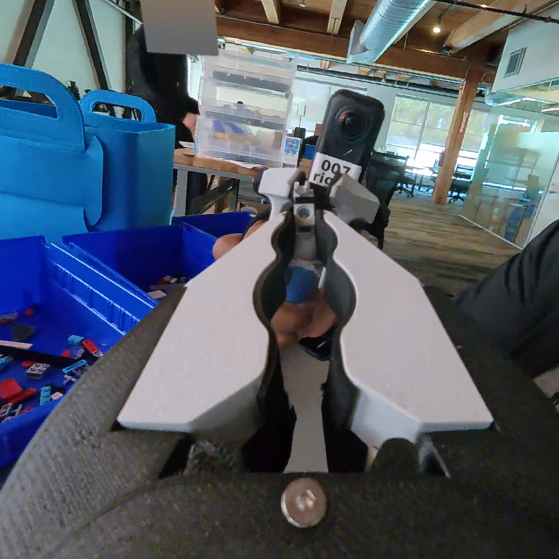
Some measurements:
Query: Measure the surface at (135, 538) to the dark sleeve at (538, 281), straight line. Tell me briefly.
Result: I'd say 421 mm.
Query: How far does the surface at (165, 88) sit from the surface at (234, 90)? Tell me briefly.
Result: My estimate is 391 mm.
Query: From where the camera sits, does the surface at (135, 538) lie nearer than the dark sleeve at (538, 281)?
Result: yes
Query: Which of the surface at (165, 88) and the surface at (125, 437) is at the greater distance from the camera? Tell me briefly.
Result: It would be the surface at (165, 88).
Query: Checking: how far is the surface at (234, 90) from my camera right now? Tell me briefly.
Result: 1689 mm.
